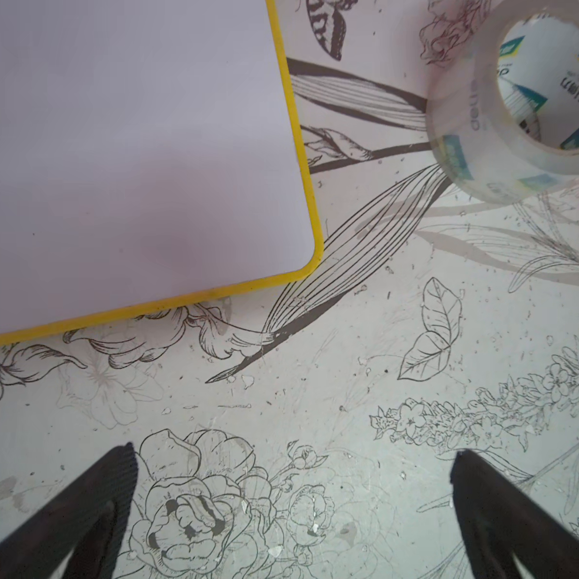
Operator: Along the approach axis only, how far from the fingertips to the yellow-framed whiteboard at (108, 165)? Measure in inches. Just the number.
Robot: 5.4
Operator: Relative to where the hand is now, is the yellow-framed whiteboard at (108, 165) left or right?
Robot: left
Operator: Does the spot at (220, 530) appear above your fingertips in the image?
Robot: no
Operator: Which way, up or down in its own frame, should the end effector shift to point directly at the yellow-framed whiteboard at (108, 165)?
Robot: up
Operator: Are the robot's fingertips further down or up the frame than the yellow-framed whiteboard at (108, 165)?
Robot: down
